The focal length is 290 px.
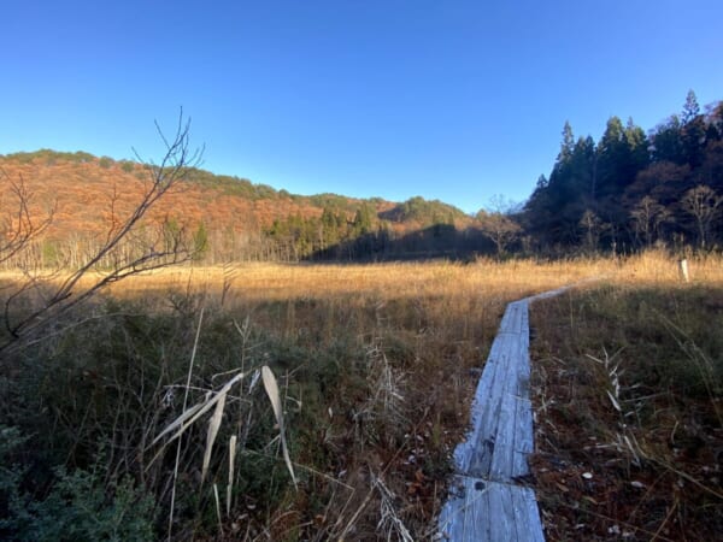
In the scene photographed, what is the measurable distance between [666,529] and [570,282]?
808cm

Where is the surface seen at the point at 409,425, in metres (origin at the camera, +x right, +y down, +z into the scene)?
(0.31, 1.02, 1.92)

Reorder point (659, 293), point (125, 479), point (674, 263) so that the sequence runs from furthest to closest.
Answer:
1. point (674, 263)
2. point (659, 293)
3. point (125, 479)

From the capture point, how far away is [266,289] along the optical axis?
9.64 m

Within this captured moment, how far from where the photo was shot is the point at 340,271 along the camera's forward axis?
14.9 metres

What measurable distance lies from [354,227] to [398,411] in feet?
173

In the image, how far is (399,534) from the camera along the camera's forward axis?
1114 millimetres

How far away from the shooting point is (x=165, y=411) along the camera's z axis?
1368 mm

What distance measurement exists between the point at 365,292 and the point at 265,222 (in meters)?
51.0

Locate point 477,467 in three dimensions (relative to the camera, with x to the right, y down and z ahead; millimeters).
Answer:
(616, 1044, 1542)

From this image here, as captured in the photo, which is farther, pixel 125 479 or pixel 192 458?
pixel 192 458

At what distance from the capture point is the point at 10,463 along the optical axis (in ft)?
3.89

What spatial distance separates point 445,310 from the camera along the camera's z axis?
473 cm

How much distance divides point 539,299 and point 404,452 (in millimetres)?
5444

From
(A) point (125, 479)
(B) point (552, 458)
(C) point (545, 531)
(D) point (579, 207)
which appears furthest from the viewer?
(D) point (579, 207)

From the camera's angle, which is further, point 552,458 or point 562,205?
point 562,205

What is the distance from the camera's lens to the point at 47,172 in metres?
2.24

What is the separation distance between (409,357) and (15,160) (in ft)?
12.2

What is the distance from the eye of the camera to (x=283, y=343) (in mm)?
2713

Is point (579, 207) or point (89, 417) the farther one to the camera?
point (579, 207)

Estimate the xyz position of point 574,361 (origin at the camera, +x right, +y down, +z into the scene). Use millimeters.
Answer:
(1990, 851, 2723)

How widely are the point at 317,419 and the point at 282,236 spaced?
4901 centimetres

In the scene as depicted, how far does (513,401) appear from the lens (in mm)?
2188
